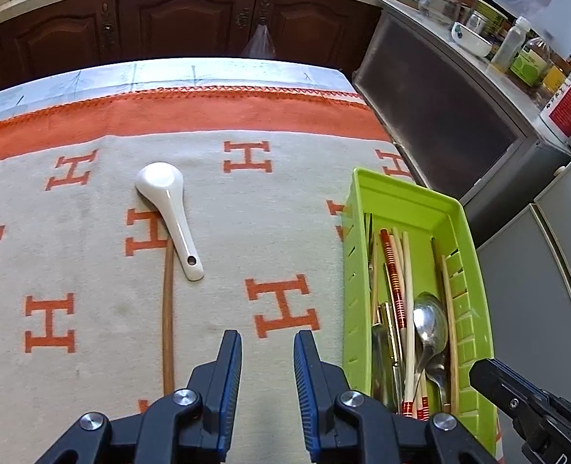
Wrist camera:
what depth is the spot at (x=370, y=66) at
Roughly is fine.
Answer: 0.82 m
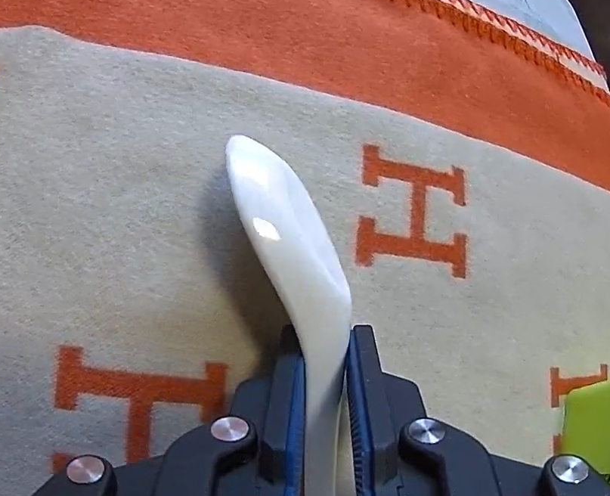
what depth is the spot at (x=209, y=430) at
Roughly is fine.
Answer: 0.08 m
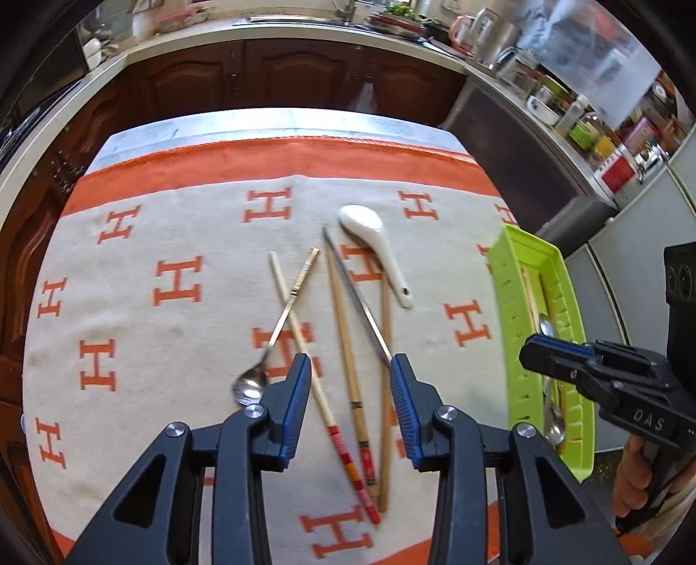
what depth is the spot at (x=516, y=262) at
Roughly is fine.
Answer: 0.23 m
